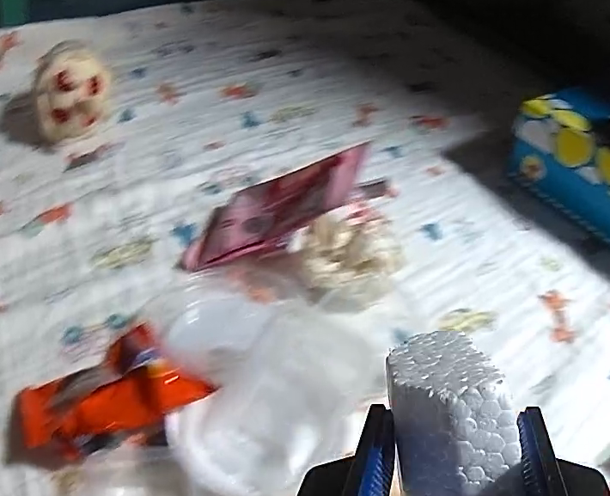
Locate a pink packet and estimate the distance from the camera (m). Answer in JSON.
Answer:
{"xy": [281, 215], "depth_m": 0.345}

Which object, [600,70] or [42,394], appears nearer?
[42,394]

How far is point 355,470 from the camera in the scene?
0.299 feet

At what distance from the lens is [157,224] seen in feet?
1.28

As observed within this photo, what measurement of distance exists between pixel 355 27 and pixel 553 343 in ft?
1.76

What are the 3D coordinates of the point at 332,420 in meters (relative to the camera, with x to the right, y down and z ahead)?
(0.012, 0.095, 0.284)

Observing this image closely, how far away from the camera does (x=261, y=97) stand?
0.54m

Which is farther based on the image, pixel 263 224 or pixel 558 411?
pixel 263 224

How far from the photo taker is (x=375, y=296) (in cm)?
35.3

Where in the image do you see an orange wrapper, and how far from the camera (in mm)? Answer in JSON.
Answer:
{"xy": [109, 404], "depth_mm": 249}

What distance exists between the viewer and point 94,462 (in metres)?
0.26

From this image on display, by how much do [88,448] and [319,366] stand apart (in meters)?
0.14

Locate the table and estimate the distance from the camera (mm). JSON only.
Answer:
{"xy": [281, 94], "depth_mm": 546}

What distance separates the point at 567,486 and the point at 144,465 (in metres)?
0.24

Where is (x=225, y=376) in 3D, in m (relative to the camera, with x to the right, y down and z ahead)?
(-0.044, 0.066, 0.274)

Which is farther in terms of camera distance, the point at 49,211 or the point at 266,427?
the point at 49,211

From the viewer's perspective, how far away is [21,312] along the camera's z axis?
1.056 ft

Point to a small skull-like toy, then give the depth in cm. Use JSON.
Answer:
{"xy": [70, 99], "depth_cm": 42.0}

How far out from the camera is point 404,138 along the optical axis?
19.81 inches

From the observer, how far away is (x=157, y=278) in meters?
0.35

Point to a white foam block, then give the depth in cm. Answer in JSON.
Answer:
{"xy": [461, 473], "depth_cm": 10.0}

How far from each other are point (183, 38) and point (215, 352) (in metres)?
0.47

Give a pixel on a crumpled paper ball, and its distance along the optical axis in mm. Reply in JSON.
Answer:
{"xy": [350, 258], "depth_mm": 330}
